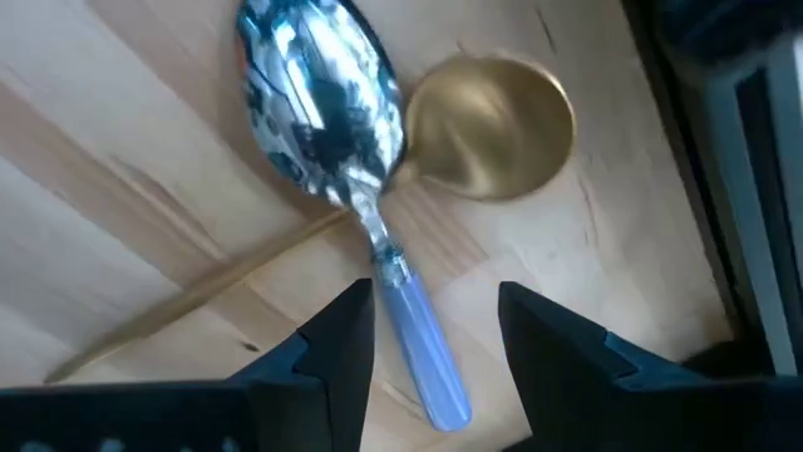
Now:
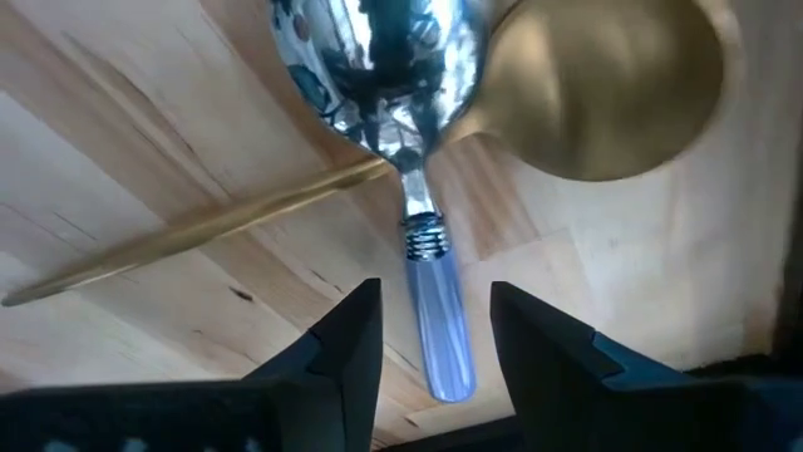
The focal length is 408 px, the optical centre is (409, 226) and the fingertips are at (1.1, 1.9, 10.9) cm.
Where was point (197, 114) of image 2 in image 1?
[204, 197]
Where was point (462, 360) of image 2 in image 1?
[453, 389]
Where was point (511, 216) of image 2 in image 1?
[461, 243]
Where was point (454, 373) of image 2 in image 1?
[449, 401]
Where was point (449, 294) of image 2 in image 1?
[425, 320]
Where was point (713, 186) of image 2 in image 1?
[617, 195]
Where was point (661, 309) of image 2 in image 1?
[618, 310]
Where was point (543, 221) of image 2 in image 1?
[488, 243]
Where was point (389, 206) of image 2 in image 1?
[359, 248]
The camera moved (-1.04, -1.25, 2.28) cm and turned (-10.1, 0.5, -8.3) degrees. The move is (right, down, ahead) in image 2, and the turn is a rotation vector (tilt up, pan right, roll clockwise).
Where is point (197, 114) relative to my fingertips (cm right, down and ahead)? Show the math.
Same point in image 1: (204, 197)
Lens distortion: small
With the camera's turn undone = (204, 197) rotated by (10.1, -0.5, 8.3) degrees = (204, 92)
Shift in y = 92 - 114 = -22 px
Pixels from centre = 92 - 226 = -134 px
Depth = (focal length * move down - pixels from centre * move ahead) / shift = (408 * (-1.25) - (-134) * 2.28) / (-22) = (-510 - (-305.52)) / (-22) = -204.48 / (-22) = 9.3 cm
Right of the camera = (x - centre x) * depth / focal length = (197 - 409) * 9.3 / 408 = -4.8 cm
Down from the camera = (y - centre y) * depth / focal length = (114 - 226) * 9.3 / 408 = -2.6 cm
From the fingertips = (right, down, depth) - fingertips = (-4.8, -2.6, 9.3) - (1.1, 1.9, 10.9) = (-5.9, -4.5, -1.6) cm
Would closing now pinch that exact spot? no
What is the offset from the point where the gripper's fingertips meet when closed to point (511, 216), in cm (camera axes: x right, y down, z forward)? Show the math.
Same point in image 1: (461, 243)
Lens distortion: small
With the camera's turn undone = (461, 243) rotated by (10.1, -0.5, 8.3) degrees = (460, 178)
Shift in x = 460 - 511 = -51 px
Pixels from centre = 460 - 409 = 51 px
Depth = (focal length * move right - pixels from centre * move ahead) / shift = (408 * (-1.04) - 51 * 2.28) / (-51) = (-424.32 - 116.28) / (-51) = -540.6 / (-51) = 10.6 cm
Right of the camera = (x - centre x) * depth / focal length = (511 - 409) * 10.6 / 408 = 2.6 cm
Down from the camera = (y - centre y) * depth / focal length = (216 - 226) * 10.6 / 408 = -0.3 cm
From the fingertips = (right, down, depth) - fingertips = (2.6, -0.3, 10.6) - (1.1, 1.9, 10.9) = (1.5, -2.2, -0.3) cm
Would closing now pinch that exact spot? no
